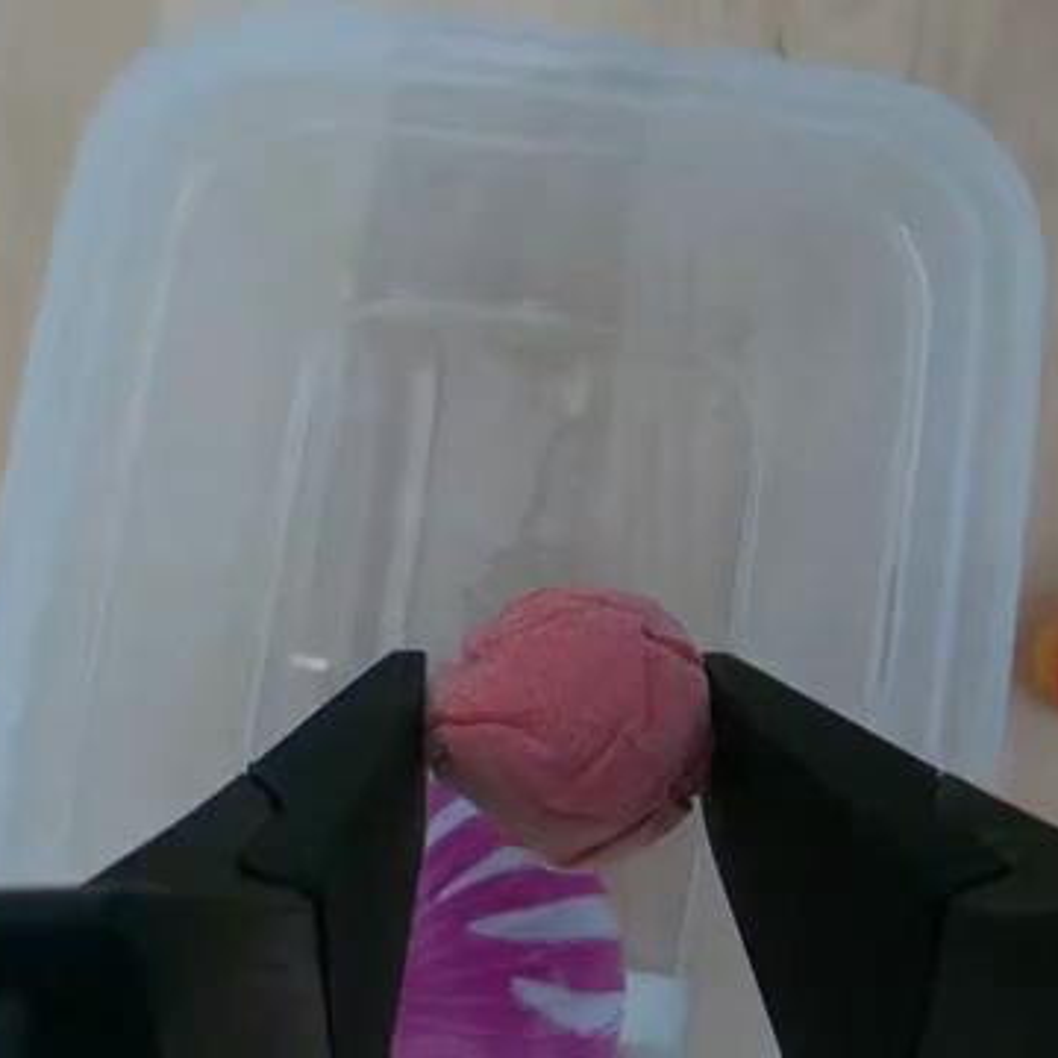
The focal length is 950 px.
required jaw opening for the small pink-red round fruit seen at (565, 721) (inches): 1.1
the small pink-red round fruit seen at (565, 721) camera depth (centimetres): 8.9
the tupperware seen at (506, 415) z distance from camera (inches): 6.7
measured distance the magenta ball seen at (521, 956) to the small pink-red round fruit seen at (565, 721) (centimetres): 4.2
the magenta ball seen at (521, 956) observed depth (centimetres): 11.5
